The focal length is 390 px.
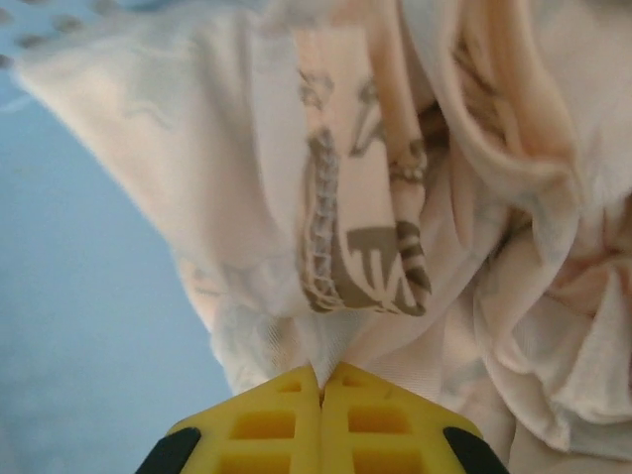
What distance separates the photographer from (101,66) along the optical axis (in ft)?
0.33

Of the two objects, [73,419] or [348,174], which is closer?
[348,174]

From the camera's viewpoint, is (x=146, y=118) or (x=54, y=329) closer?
(x=146, y=118)

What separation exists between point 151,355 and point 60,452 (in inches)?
2.20

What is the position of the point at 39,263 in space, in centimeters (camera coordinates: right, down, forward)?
(-10.8, 1.0, 15.0)

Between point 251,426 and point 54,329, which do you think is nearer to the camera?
point 251,426

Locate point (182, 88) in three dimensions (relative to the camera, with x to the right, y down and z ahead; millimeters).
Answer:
(-33, -36, 94)

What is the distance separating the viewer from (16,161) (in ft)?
0.50

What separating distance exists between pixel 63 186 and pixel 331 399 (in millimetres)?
137

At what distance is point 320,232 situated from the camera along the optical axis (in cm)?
7.1

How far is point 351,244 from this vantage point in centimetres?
6.9

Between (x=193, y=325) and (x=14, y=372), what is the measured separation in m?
0.08

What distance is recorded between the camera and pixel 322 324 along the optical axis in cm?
8.1

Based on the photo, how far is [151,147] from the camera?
0.10m

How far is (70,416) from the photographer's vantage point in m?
0.15

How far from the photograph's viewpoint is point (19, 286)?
0.15m

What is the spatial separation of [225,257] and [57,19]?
11.6 cm
